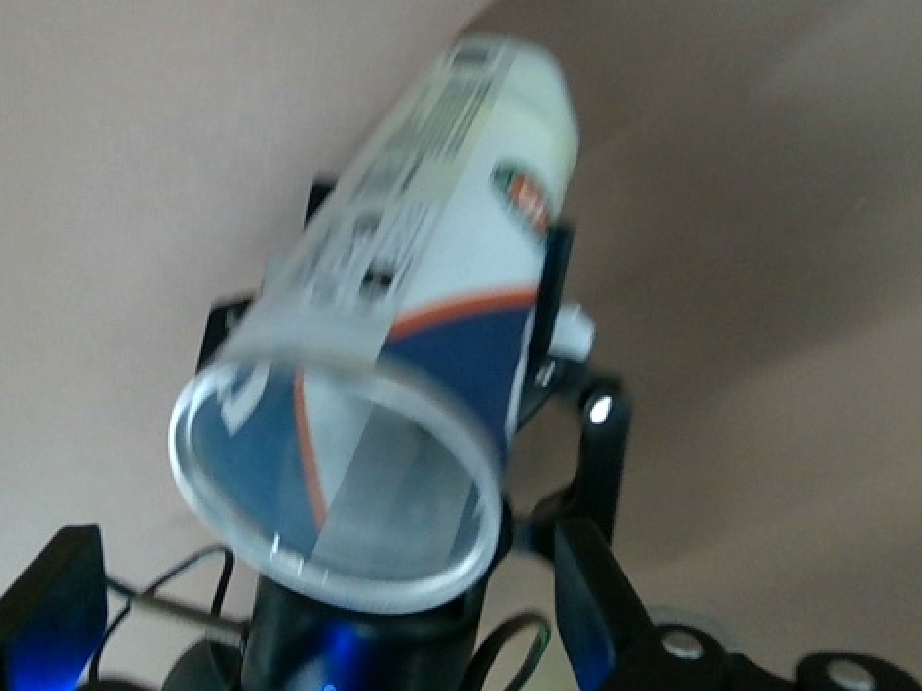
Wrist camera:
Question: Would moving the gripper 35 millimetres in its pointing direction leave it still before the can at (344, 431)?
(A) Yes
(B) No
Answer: B

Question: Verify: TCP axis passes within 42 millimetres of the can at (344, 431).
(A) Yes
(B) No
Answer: A

